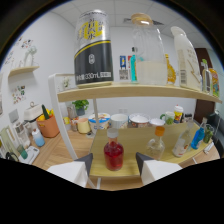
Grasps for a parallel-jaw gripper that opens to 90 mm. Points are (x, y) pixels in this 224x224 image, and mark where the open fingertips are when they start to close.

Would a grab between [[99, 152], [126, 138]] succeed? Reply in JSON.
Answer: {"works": true}

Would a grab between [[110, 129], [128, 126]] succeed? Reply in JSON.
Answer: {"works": false, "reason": "misses"}

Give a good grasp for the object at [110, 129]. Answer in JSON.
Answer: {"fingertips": [[96, 144], [130, 148]]}

